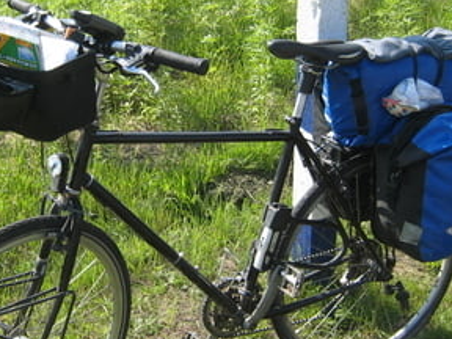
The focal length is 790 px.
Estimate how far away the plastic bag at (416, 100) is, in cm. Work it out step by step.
Endpoints: (382, 105), (440, 89)
True size ≈ 20.6 cm
Apparent size = √((440 - 382)² + (105 - 89)²) = 60 px
Distance from the camera = focal length · true size / apparent size = 790 · 20.6 / 60 = 271.2 cm
